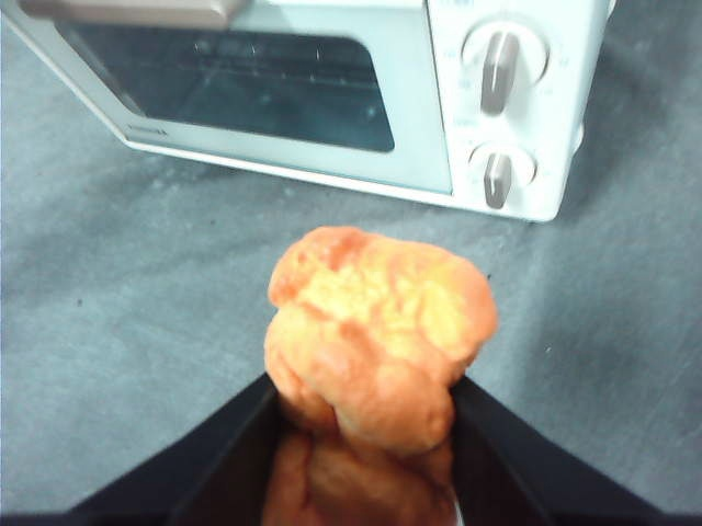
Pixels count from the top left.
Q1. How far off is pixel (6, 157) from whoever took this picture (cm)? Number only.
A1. 51.2

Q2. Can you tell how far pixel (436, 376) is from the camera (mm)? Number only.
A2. 95

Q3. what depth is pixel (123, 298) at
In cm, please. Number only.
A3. 39.1

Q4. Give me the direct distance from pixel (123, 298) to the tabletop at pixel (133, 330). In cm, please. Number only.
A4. 3.2

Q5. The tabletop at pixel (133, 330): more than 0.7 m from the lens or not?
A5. no

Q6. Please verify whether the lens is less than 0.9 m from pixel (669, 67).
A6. yes

